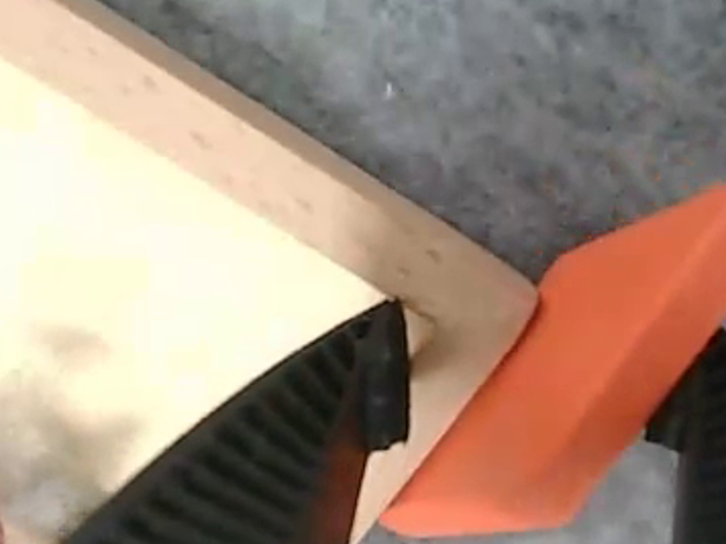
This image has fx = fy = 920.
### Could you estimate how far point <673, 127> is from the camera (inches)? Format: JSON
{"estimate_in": 4.5}

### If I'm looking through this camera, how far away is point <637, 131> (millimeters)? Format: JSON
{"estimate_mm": 114}

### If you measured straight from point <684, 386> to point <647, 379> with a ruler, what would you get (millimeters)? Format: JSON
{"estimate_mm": 9}

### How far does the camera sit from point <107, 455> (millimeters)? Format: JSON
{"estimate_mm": 143}

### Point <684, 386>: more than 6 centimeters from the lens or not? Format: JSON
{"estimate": true}

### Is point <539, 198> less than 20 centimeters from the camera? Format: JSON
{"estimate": true}

